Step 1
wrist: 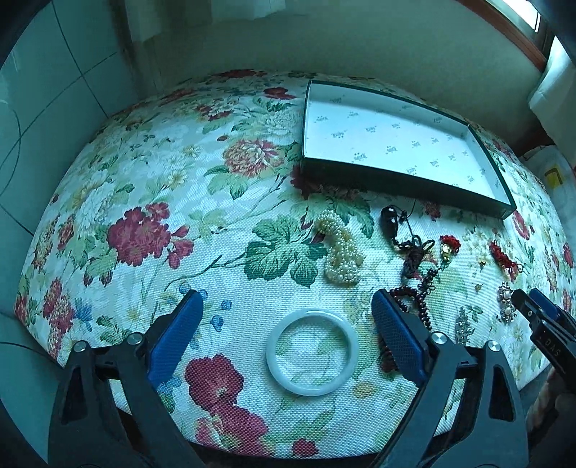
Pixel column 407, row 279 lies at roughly 18 centimeters from the camera.
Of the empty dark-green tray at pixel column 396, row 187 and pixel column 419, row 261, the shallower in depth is pixel column 419, row 261.
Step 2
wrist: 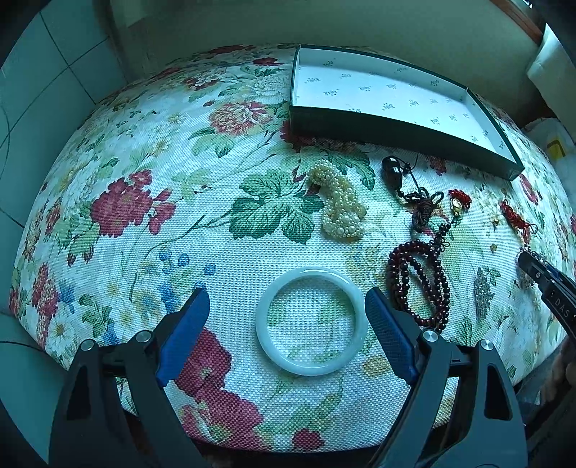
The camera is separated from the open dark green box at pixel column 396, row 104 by 23 centimeters.
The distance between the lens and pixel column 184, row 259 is 15 centimeters.
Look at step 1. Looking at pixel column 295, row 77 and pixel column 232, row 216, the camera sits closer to pixel column 232, row 216.
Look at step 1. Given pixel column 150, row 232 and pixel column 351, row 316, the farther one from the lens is pixel column 150, row 232.
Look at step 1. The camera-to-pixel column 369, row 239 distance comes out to 20 centimeters.
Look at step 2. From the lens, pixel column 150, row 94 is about 27 centimeters away.
